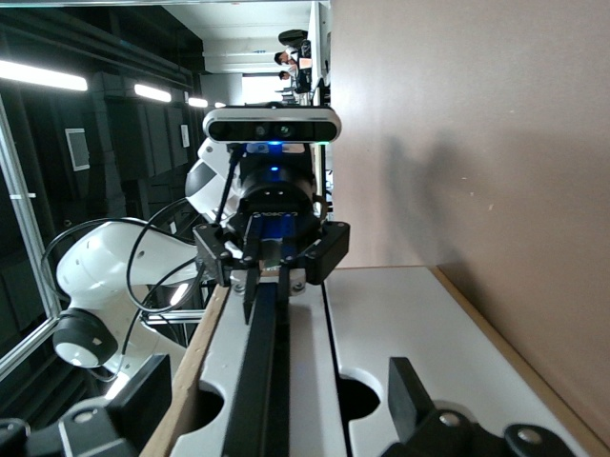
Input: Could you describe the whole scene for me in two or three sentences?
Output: A white robot arm with a black gripper and a camera faces the viewer, with its gripper at a black bar between pale panels that have rounded dark cutouts. A plain brownish surface fills the right side, while a dark area with bright lights and metal framing is on the left. The view appears turned on its side, and people can be seen far off near the top.
Input: So how far away from us is the spot at pixel (469, 409) in this picture? In centimetres, please. Number only.
Output: 17.5
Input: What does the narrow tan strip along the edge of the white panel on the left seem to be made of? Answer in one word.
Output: Wood
Input: Depth-wise, how much farther is the spot at pixel (423, 358) than the bar at (262, 353)? In centimetres, please. Number only.
Output: 3.5
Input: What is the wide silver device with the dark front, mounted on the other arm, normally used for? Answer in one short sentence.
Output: It looks like a camera, which is used to capture images of what is in front of it.
